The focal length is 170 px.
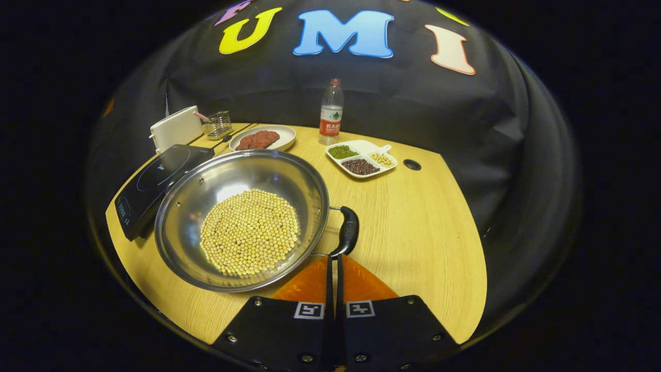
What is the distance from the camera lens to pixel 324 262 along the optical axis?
0.421ft

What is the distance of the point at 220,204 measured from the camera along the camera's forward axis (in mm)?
248

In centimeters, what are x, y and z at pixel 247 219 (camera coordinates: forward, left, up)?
(23.6, 13.4, -5.3)

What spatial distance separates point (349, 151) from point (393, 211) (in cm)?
23.2

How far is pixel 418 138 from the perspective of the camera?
50.5cm

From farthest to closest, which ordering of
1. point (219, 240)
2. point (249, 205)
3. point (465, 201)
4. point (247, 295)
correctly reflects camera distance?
point (465, 201)
point (249, 205)
point (219, 240)
point (247, 295)

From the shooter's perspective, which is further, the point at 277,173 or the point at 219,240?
the point at 277,173

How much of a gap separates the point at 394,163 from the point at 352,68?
1.263 feet

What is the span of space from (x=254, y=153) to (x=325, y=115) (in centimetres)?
24.1

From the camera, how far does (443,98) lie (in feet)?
1.215

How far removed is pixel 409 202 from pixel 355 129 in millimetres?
372

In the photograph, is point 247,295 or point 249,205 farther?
point 249,205

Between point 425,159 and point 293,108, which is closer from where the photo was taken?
point 425,159

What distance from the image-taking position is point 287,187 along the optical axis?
0.892 ft

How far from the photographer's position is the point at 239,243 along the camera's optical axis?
0.202 m

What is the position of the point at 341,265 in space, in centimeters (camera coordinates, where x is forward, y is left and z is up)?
(12.3, -0.8, -7.0)

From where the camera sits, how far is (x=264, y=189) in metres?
0.284

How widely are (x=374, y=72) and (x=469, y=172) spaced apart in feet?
1.810

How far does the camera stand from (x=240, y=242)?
0.204m

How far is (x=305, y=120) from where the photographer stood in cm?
57.3

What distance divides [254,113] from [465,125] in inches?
32.67

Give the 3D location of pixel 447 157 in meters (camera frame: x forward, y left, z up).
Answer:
(0.505, -0.442, 0.138)

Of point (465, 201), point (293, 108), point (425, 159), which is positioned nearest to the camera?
point (465, 201)
